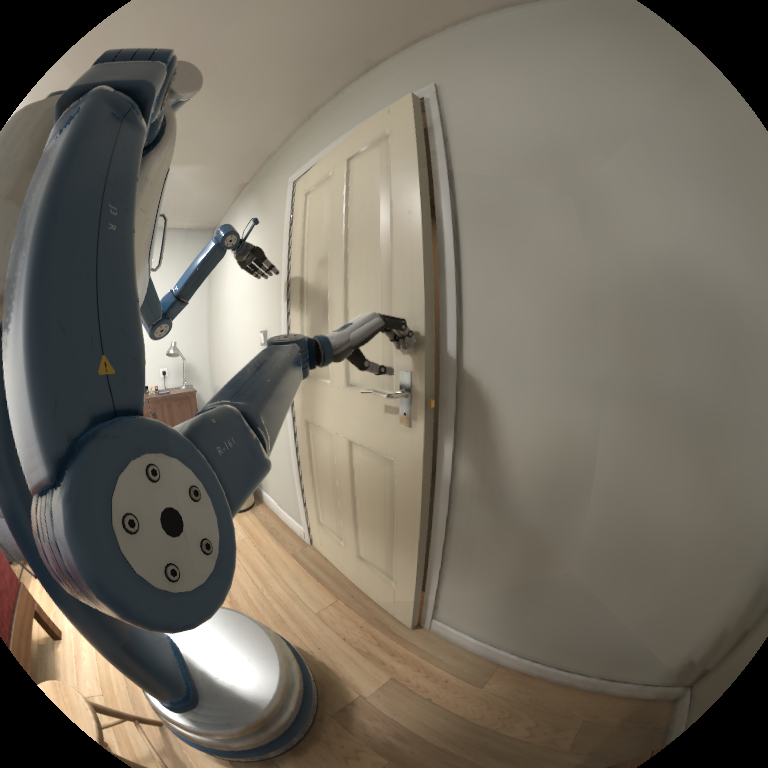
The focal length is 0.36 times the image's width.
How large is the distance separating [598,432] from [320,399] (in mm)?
929

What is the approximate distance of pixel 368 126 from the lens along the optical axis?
0.681 m

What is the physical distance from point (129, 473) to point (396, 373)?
2.226ft

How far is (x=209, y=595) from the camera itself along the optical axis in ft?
0.296

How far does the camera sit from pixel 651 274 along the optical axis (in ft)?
1.068

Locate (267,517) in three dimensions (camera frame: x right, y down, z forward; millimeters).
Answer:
(-804, 921, 1643)

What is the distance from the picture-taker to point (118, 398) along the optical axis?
3.64 inches

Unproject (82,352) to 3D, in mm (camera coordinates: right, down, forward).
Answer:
(-140, -15, 73)

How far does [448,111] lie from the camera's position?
0.525 metres

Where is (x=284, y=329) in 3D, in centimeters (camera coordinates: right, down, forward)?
(-46.4, -25.4, 122.0)

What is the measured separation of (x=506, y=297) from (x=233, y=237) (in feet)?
2.955

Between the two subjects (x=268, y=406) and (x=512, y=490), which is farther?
(x=512, y=490)

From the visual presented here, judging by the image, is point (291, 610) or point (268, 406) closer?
point (268, 406)

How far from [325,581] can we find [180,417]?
6.096 ft

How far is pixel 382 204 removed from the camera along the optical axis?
701 mm

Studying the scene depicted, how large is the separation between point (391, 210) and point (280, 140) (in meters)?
1.275

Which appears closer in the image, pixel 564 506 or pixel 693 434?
pixel 693 434

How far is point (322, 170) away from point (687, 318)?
1.301 meters

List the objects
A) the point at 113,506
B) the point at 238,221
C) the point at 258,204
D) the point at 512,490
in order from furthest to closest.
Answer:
the point at 238,221 > the point at 258,204 > the point at 512,490 > the point at 113,506

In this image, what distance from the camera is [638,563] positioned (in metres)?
0.354

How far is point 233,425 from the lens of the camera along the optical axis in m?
0.202

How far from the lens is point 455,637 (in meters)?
0.738

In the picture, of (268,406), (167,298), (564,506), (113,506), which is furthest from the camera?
(167,298)
